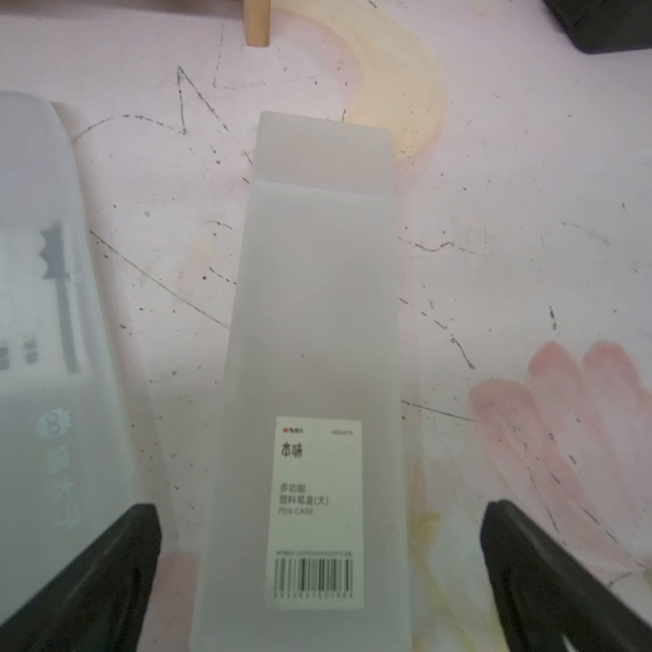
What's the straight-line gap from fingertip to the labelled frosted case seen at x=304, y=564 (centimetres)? 4.8
